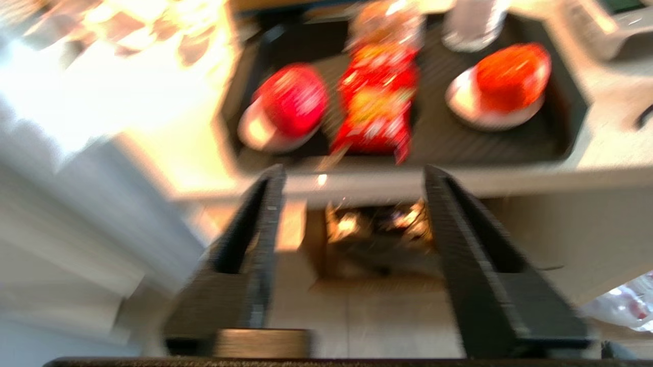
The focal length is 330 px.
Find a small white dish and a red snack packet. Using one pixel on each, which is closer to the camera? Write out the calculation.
Small white dish: at (259, 135), depth ≈ 41.1 cm
Red snack packet: at (513, 72), depth ≈ 35.0 cm
Comparison: 35.0 < 41.1
Closer to the camera: red snack packet
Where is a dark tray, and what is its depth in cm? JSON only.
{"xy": [450, 144], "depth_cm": 38.2}
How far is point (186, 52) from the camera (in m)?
0.56
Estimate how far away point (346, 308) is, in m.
1.14
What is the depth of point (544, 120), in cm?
38.7
